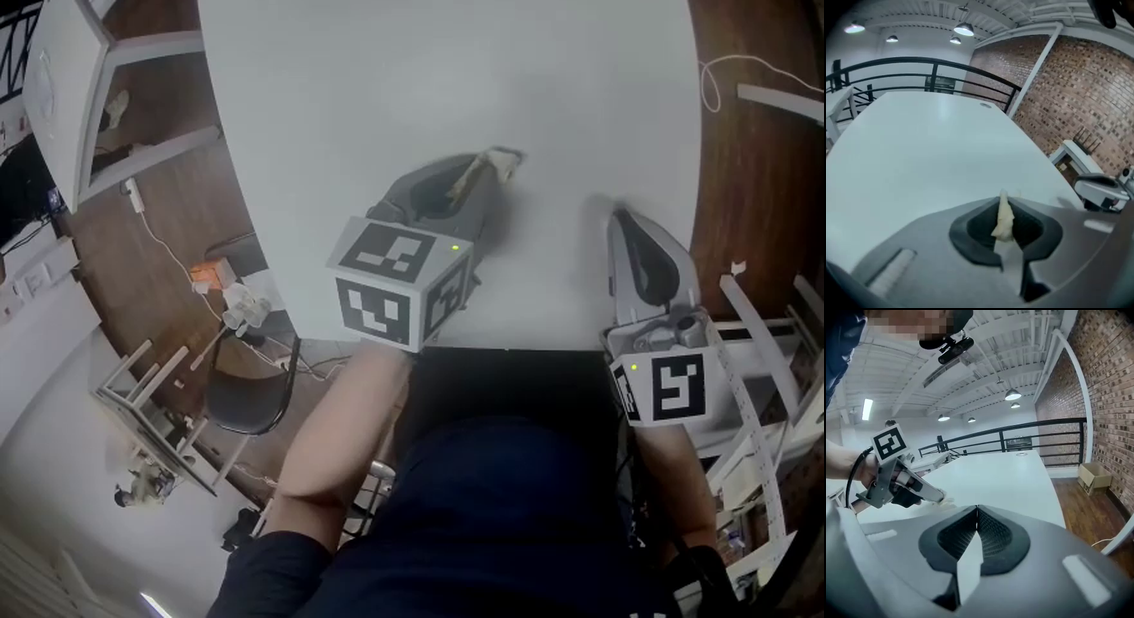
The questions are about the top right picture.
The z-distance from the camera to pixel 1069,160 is 87.3 cm.
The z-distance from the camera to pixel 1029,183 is 16.8 cm.
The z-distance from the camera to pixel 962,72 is 431.2 cm.
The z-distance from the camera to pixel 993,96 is 238.8 cm.
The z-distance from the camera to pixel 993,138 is 25.2 cm.
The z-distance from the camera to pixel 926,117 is 23.6 cm.
